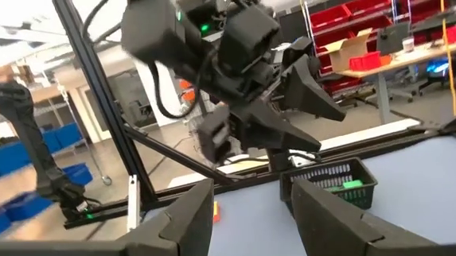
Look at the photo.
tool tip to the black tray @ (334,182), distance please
About 43.3 centimetres.
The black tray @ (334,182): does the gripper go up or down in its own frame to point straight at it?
Down.
